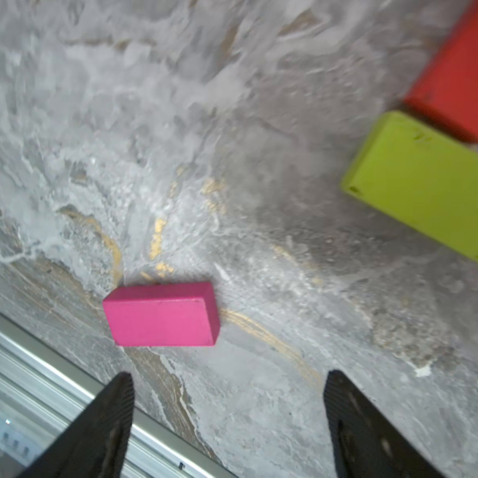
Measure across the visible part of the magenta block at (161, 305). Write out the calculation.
Real span ≈ 3.2 cm
Edges: (161, 283), (161, 346)
Apparent span = 346 - 283 = 63 px
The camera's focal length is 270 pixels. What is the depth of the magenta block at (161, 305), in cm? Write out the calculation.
Depth = focal length × real span / apparent span = 270 × 3.2 / 63 = 13.7 cm
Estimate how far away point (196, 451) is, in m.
0.193
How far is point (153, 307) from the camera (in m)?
0.138
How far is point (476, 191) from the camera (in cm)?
9.5
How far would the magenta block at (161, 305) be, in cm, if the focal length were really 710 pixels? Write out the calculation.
Depth = focal length × real span / apparent span = 710 × 3.2 / 63 = 36.1 cm
